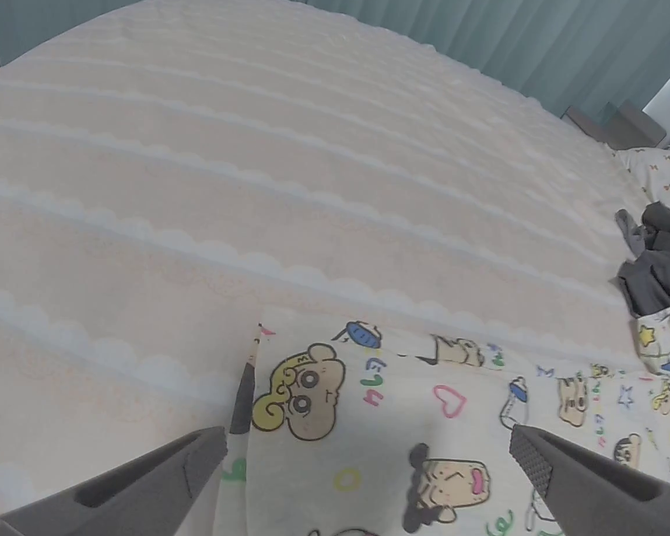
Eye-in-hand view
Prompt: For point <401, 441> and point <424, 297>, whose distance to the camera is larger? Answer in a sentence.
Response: Point <424, 297> is further.

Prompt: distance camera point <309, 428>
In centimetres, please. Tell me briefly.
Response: Maybe 12.8 cm.

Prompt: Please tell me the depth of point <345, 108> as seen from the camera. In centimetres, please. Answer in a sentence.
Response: Point <345, 108> sits about 34.3 cm away.

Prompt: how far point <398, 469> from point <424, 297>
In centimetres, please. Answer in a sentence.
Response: I'd say 11.1 cm.

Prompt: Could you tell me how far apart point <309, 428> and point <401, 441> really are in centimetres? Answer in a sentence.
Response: It comes to 4.6 cm.

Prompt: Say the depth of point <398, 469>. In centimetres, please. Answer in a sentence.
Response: That's 12.5 cm.

